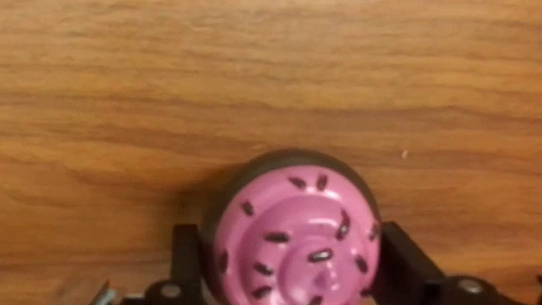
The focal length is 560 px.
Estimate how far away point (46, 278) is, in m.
0.179
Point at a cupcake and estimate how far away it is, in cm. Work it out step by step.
Pixel: (305, 244)
Opposite edges: (227, 187), (361, 296)
Span in pixels = √((361 - 227)² + (296 - 187)²) = 173 px
Real span ≈ 4.6 cm
Distance = focal length × real span / span in pixels = 560 × 4.6 / 173 = 14.9 cm
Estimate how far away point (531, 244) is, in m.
0.191
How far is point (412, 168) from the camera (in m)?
0.181
